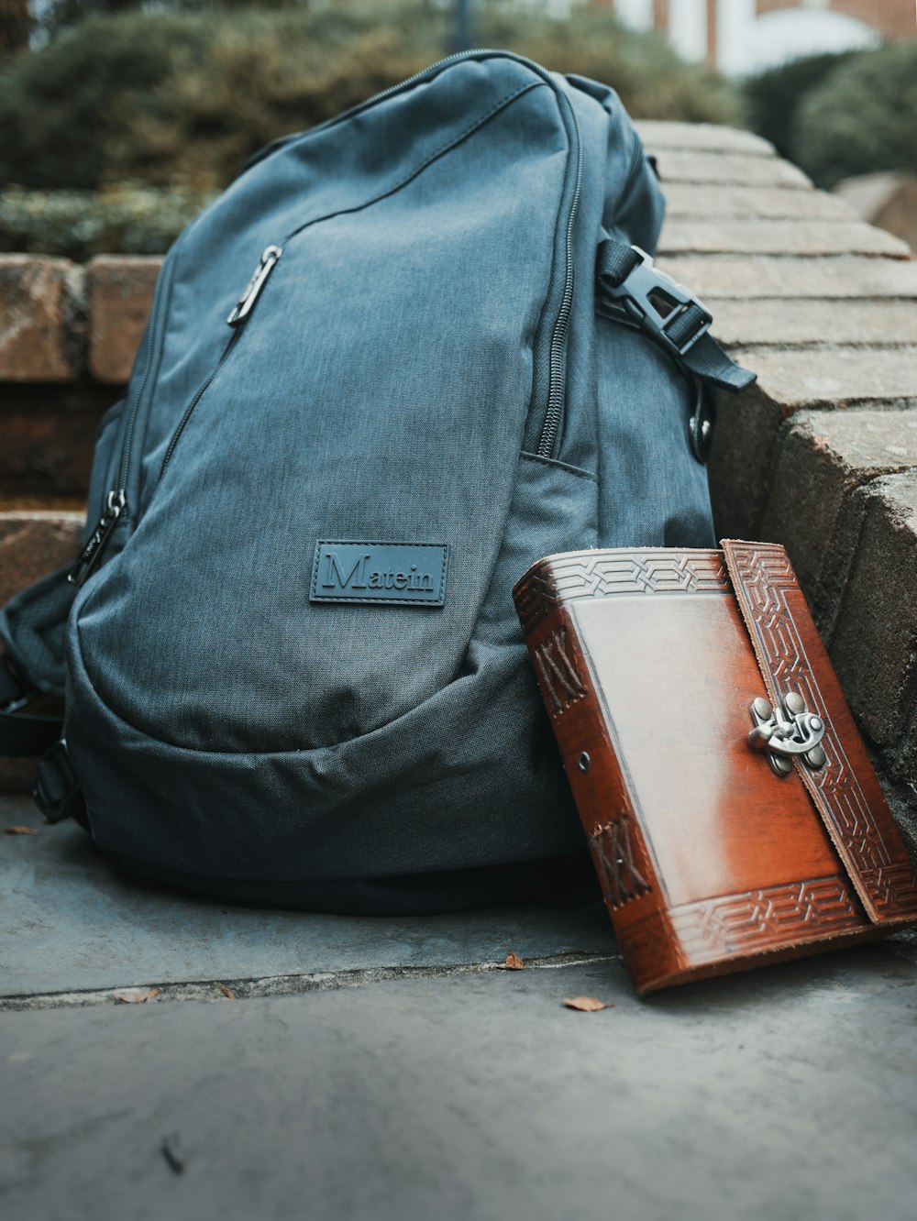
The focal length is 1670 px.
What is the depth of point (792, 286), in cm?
102.0
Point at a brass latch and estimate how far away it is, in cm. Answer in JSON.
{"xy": [788, 732], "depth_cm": 73.0}
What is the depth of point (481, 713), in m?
0.755
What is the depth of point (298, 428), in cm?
80.0
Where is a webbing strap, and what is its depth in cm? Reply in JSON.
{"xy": [663, 313], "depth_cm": 89.7}
